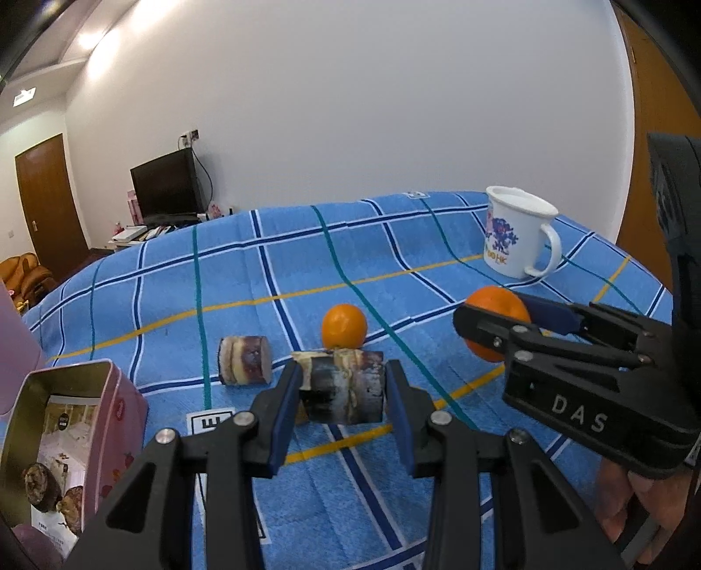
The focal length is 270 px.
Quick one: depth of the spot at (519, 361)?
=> 2.8 inches
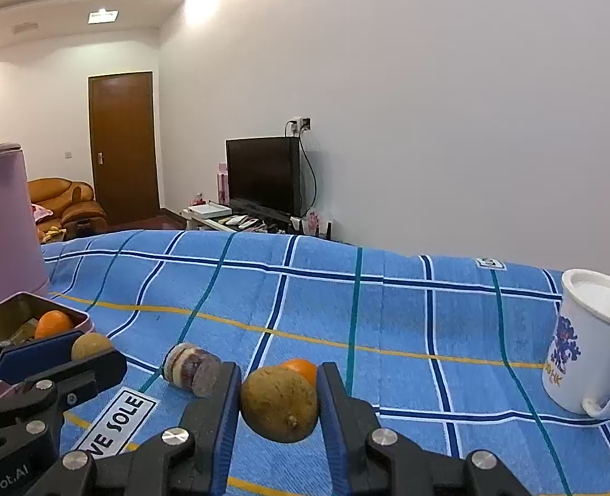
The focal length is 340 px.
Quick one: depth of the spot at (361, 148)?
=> 61.1 inches
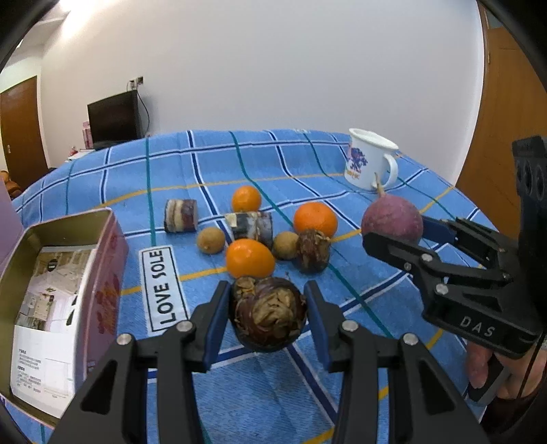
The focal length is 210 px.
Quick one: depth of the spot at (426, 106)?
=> 31.9 inches
